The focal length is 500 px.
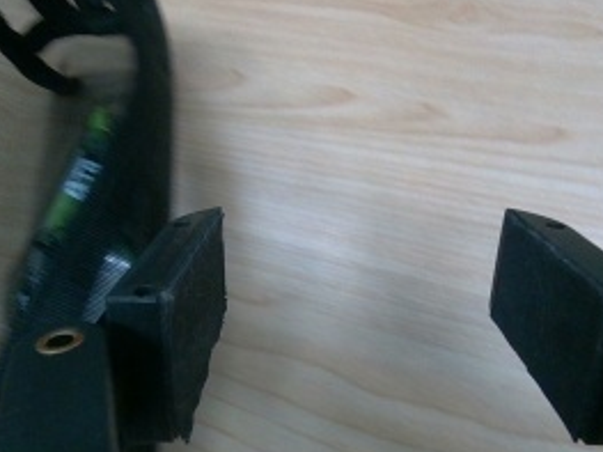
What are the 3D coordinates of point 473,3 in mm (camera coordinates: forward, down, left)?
(227, -103, -79)

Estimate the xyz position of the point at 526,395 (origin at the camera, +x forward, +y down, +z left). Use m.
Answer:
(0.149, 0.051, -0.068)

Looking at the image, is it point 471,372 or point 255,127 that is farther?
point 255,127

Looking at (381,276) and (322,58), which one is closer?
(381,276)

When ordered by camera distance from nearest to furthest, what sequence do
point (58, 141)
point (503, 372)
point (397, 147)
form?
point (503, 372)
point (397, 147)
point (58, 141)

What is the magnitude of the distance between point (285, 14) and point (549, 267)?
19.2 cm

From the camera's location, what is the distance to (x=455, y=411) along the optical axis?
0.15m

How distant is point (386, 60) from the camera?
21.6 cm

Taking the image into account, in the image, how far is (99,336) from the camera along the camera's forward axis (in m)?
0.07

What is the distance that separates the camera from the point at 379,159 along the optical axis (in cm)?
19.3

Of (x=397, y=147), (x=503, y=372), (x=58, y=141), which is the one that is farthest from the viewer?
(x=58, y=141)

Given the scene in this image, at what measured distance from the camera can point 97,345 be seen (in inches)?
2.61

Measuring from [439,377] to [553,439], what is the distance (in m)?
0.04

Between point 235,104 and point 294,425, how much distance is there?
0.13 meters

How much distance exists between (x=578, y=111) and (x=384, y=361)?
0.414 feet

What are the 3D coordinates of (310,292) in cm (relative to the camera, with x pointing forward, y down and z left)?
(17.1, 2.3, -0.3)

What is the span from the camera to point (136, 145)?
6.08 inches

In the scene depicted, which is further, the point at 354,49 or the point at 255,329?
the point at 354,49

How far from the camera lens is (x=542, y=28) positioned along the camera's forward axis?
0.21 meters

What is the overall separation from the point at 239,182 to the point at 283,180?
0.67 inches

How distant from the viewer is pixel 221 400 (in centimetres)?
15.8

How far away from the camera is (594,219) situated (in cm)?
17.2

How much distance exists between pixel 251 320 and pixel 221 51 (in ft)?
0.42
